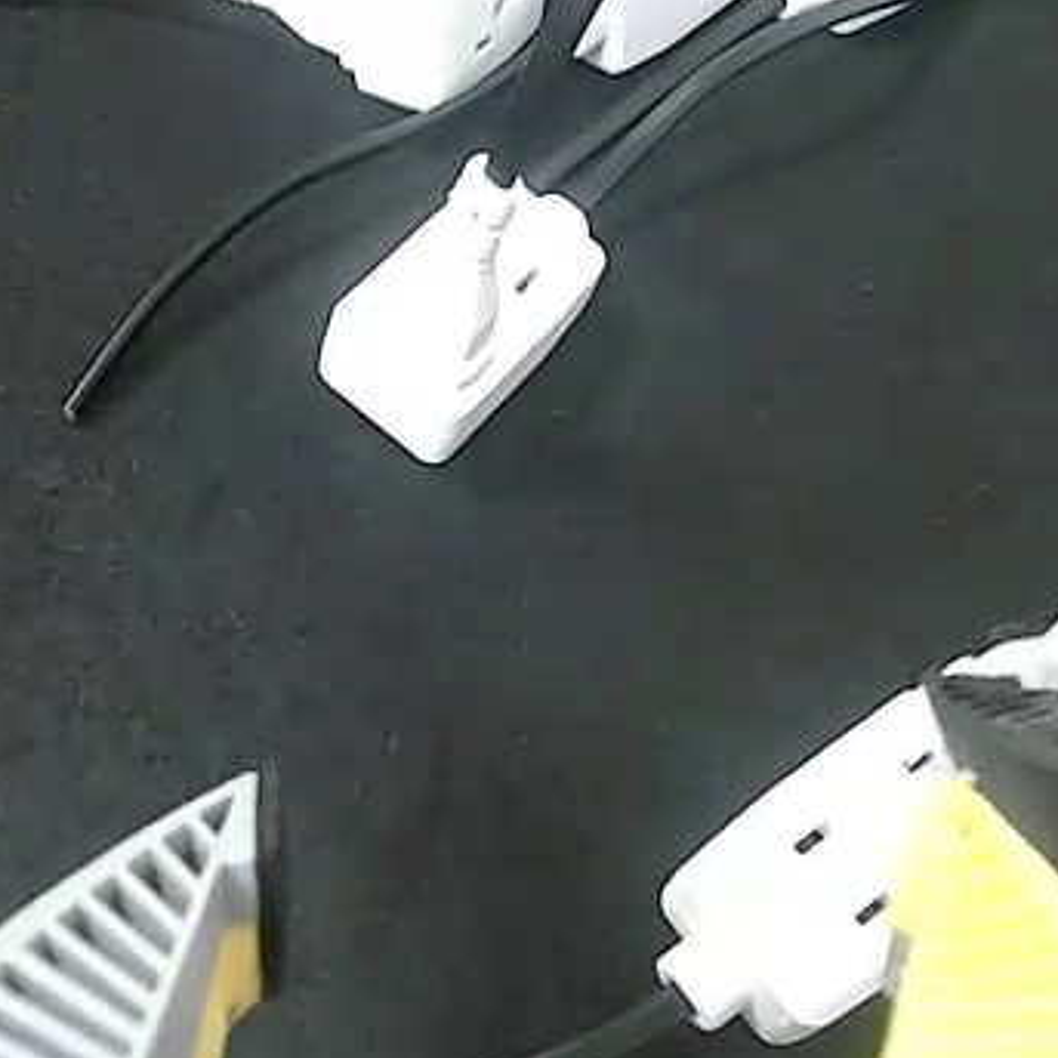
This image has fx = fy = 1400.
[INFO] distant one of the white plug at (781, 920), the small white corded socket block at (473, 303): The small white corded socket block
[INFO] d(the white plug at (781, 920), the small white corded socket block at (473, 303)): 104 mm
[INFO] the small white corded socket block at (473, 303) measured width: 32 mm
[INFO] length estimate for the small white corded socket block at (473, 303): 55 mm
